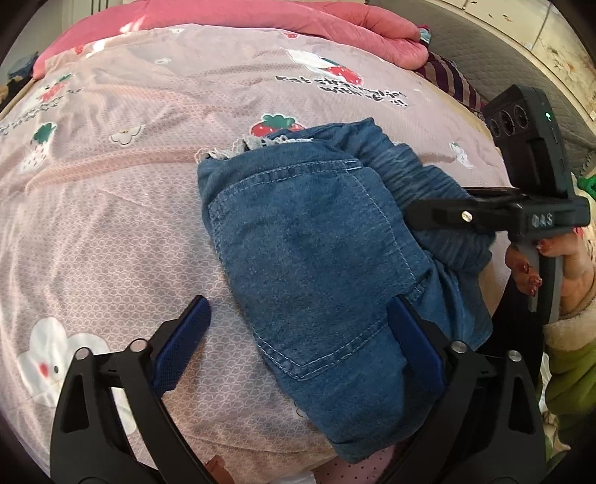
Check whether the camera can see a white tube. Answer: No
What's the z-distance of the surface at column 412, row 121 from the camera? A rough figure will do. Answer: Somewhere near 31 centimeters.
